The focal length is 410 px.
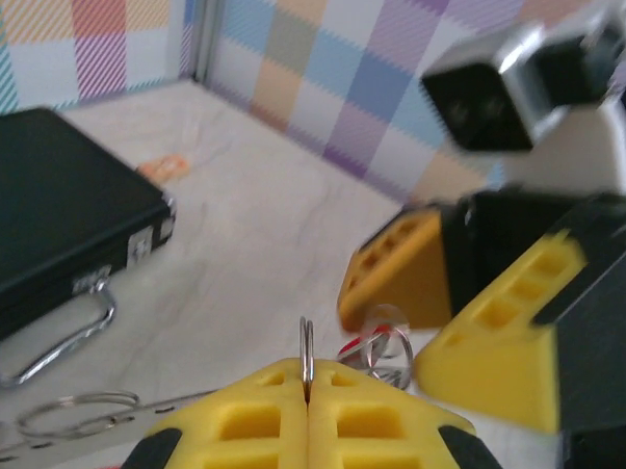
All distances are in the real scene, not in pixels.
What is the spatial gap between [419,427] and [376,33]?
66.3 cm

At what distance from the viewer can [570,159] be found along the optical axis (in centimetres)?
16.1

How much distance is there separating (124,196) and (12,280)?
4.79 inches

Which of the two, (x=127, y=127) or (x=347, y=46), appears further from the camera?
(x=347, y=46)

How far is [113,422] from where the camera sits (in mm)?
296

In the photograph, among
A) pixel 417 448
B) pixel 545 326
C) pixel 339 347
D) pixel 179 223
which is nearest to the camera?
pixel 417 448

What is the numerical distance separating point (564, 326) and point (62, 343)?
0.340 meters

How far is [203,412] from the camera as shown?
0.069 m

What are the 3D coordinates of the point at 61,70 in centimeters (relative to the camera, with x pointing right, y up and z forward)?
(-35.0, 22.9, 55.3)

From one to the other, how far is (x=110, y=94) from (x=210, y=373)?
0.517 meters

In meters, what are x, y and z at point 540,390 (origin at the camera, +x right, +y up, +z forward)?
(0.061, -0.042, 0.110)

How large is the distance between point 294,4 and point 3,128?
1.563ft

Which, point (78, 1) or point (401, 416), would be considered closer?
point (401, 416)

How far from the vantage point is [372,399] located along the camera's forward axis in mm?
73

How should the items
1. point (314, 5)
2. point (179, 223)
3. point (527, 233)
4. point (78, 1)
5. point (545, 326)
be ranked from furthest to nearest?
point (314, 5), point (78, 1), point (179, 223), point (527, 233), point (545, 326)

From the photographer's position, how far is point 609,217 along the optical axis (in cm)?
12.9

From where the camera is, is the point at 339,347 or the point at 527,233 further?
the point at 339,347

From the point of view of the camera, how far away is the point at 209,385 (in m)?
0.340

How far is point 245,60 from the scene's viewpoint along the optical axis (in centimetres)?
75.2

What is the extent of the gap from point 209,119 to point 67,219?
37.0 cm

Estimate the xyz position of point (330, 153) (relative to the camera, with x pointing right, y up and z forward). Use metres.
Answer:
(0.032, 0.151, 0.759)

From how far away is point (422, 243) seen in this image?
177 mm

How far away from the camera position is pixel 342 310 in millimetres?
166
